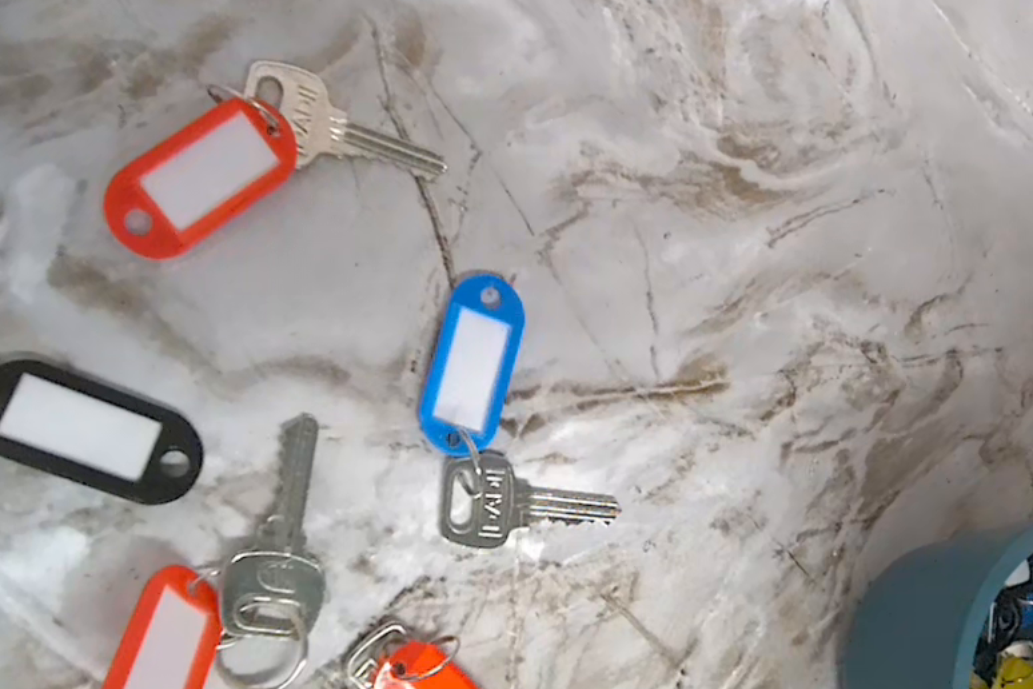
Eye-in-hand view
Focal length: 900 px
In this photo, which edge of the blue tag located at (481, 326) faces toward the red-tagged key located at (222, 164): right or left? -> left
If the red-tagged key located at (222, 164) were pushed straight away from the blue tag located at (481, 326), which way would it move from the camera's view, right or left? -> left
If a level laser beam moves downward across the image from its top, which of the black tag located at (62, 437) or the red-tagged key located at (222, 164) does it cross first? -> the red-tagged key
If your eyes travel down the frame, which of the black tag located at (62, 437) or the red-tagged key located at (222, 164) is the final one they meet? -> the black tag
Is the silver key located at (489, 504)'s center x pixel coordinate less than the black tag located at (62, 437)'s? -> no
